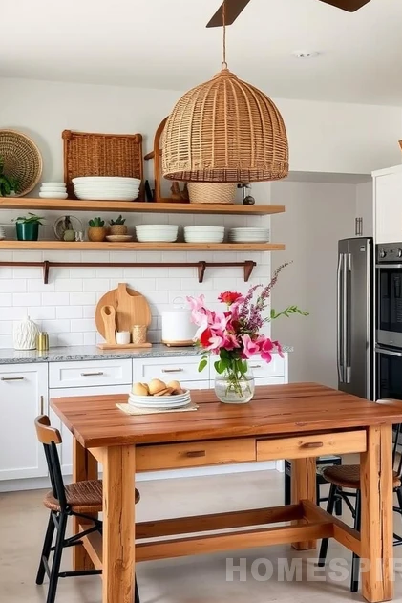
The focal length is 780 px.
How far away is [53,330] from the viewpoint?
18.5ft

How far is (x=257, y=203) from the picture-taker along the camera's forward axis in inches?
242

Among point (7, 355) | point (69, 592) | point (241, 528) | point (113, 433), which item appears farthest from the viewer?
point (7, 355)

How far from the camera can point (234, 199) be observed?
19.6 ft

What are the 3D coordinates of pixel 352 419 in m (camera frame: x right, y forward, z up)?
(0.64, 3.27, -0.50)

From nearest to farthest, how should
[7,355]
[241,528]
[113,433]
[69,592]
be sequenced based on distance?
[113,433] < [69,592] < [241,528] < [7,355]

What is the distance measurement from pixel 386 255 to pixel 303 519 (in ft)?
7.29

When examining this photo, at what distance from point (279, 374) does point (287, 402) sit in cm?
195

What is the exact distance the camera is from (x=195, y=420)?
126 inches

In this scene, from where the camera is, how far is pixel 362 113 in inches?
242

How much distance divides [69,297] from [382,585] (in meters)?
3.13

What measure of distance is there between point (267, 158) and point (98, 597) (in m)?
2.06

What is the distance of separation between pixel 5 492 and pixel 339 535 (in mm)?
2451

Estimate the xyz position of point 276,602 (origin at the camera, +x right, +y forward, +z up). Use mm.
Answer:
(330, 3405, -1312)

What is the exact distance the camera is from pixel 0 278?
18.0 feet

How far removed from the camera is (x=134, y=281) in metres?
5.81

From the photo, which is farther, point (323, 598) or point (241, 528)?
point (241, 528)

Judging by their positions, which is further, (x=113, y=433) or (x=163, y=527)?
(x=163, y=527)

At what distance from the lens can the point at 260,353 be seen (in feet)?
10.9

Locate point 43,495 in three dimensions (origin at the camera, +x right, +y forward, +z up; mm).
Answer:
(-1009, 5037, -1242)

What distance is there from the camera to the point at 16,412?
16.5 feet

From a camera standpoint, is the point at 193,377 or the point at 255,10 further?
the point at 193,377

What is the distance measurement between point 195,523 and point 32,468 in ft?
5.83
